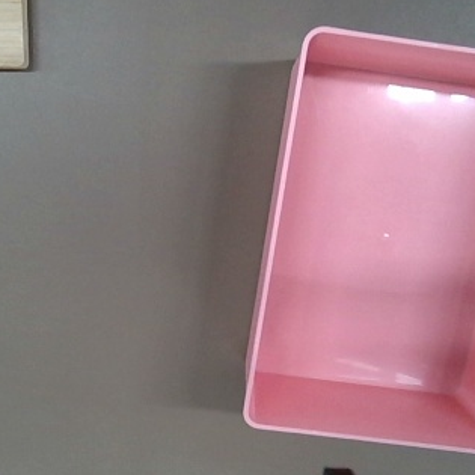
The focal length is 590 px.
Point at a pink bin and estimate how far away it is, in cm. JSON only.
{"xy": [418, 242], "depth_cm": 55.7}
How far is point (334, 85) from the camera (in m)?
0.524
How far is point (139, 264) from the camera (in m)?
0.565
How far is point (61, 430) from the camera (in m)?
0.606
